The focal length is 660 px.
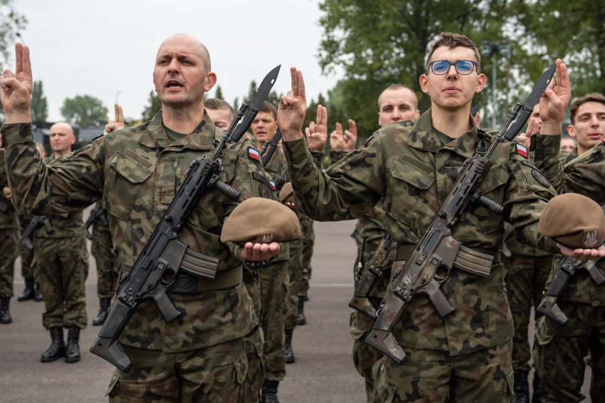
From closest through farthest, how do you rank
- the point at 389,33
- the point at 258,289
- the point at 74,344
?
the point at 258,289 → the point at 74,344 → the point at 389,33

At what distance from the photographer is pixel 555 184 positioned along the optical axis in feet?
12.1

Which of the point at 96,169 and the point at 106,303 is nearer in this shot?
the point at 96,169

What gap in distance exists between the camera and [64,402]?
5.35 m

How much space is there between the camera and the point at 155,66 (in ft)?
10.3

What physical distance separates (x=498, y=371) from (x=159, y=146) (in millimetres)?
1878

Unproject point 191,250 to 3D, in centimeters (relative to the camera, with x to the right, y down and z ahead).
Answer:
(-50, 22, 295)

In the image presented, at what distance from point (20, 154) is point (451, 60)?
6.63 ft

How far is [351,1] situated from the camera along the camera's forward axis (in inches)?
1206

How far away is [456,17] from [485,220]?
28559 mm

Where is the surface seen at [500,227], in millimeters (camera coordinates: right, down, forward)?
(929, 124, 3093)

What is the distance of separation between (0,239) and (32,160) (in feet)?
19.2

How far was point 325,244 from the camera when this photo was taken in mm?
15702

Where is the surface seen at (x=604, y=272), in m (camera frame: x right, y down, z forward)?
(1.93, 0.46, 4.23)

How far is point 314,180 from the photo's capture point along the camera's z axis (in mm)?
2926

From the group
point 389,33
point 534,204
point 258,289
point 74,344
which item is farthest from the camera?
point 389,33

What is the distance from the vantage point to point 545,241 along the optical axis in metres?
2.76

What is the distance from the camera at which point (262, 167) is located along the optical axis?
3.35 m

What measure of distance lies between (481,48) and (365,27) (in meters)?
5.26

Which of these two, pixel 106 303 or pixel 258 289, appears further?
pixel 106 303

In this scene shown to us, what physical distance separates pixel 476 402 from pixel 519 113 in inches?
57.8

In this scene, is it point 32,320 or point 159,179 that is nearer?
point 159,179

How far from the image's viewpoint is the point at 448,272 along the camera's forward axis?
298cm
